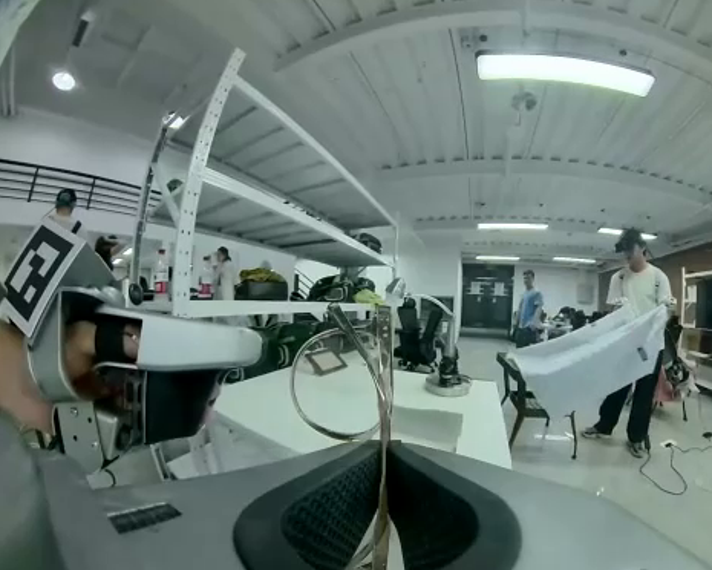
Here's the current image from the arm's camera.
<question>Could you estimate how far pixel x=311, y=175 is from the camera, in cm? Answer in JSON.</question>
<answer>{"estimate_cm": 146.1}</answer>
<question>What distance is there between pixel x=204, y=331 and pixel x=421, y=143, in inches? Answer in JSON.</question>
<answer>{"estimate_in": 118.3}</answer>
